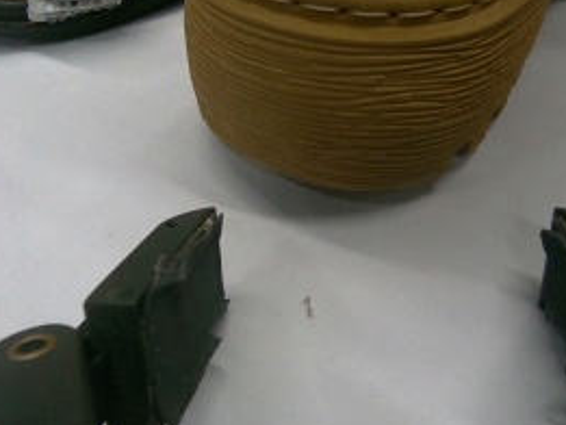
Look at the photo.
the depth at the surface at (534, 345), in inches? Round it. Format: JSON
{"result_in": 4}
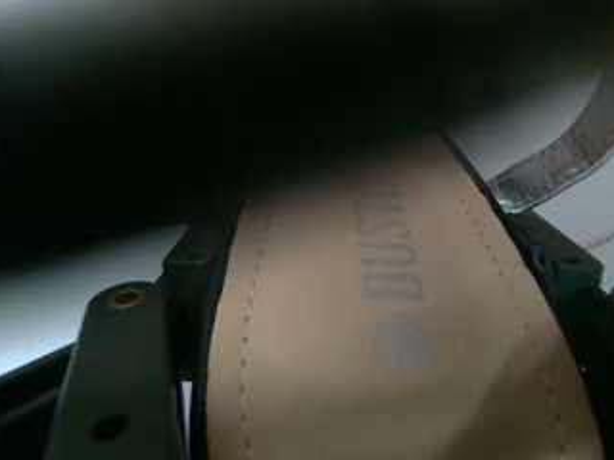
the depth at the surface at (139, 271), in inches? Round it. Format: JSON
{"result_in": 4}
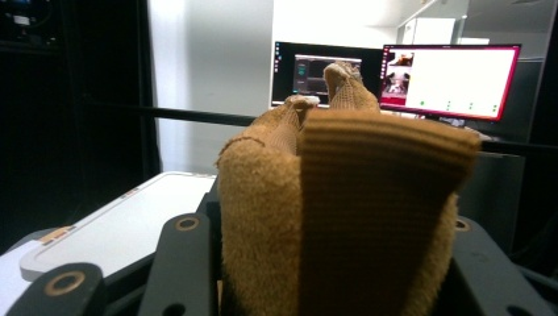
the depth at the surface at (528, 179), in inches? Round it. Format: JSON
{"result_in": 45}
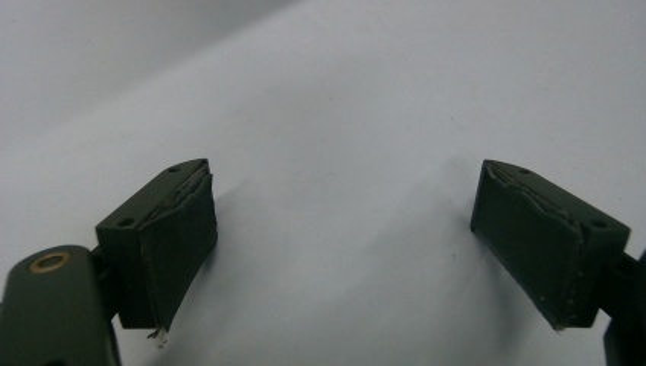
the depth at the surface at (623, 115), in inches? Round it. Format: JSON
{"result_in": 5}
